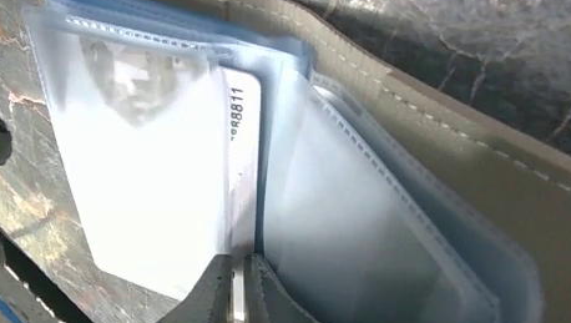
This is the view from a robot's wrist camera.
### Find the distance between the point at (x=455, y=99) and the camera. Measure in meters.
0.099 meters

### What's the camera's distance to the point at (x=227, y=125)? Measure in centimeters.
11.8 centimeters

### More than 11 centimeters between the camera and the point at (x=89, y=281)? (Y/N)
Y

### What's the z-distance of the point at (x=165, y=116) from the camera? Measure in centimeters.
12.5 centimeters

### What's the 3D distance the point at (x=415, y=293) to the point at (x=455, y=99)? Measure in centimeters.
3.6 centimeters

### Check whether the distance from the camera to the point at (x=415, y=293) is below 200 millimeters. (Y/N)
Y

